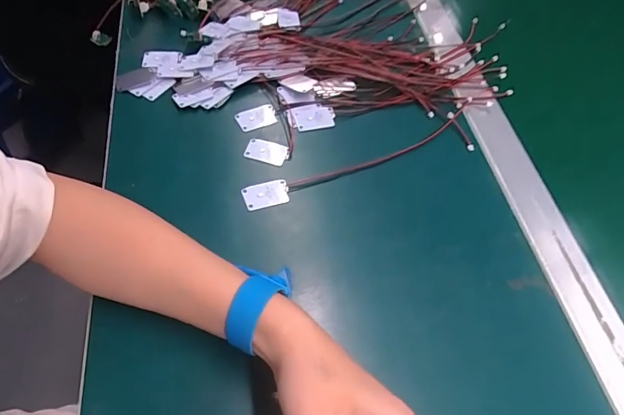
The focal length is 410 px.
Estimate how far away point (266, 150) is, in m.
0.374
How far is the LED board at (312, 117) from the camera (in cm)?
40.2
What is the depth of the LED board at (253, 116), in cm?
39.9
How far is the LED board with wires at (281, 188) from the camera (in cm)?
38.2
